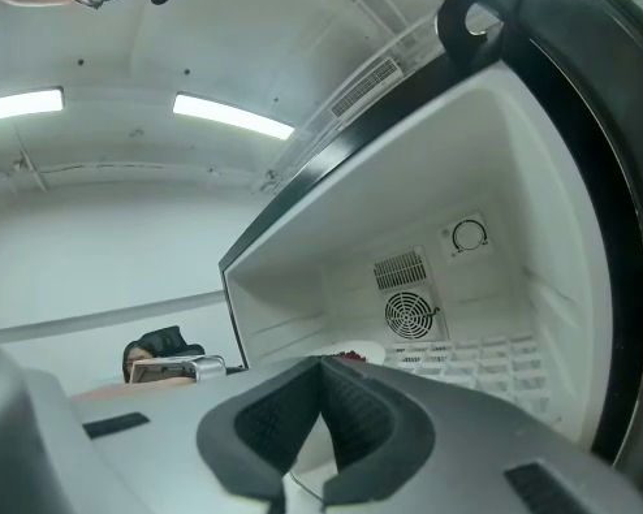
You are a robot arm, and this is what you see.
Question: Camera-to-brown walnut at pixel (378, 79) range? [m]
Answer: Can't see any brown walnut.

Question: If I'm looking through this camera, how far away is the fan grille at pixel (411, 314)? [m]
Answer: ~0.27m.

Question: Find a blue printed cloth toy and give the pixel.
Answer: Not in the image.

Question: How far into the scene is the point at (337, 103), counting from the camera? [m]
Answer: ~1.79m.

